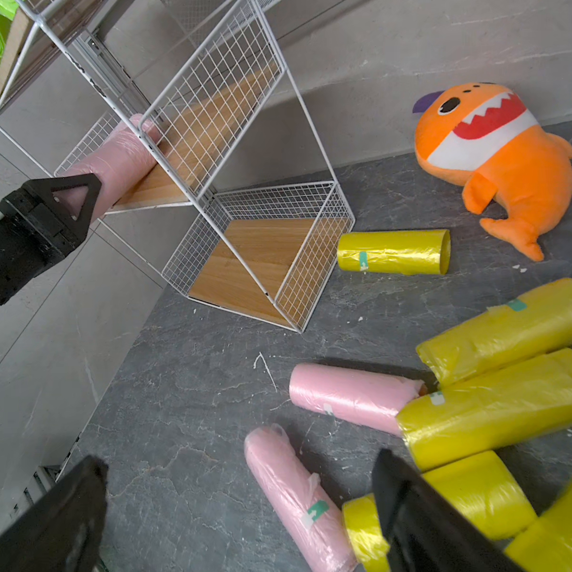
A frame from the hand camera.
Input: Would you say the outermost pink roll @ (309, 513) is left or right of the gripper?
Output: Right
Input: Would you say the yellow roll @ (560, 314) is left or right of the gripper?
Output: Right
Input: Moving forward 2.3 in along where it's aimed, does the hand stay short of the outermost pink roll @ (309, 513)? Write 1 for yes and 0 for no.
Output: 1
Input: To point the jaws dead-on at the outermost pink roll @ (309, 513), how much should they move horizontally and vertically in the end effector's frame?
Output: 5.6 cm to the right; 21.7 cm down
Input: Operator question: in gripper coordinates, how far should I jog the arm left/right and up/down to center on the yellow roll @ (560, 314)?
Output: 25.9 cm to the right; 5.0 cm down
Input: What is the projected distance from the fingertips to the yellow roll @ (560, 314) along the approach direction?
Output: 16.8 cm
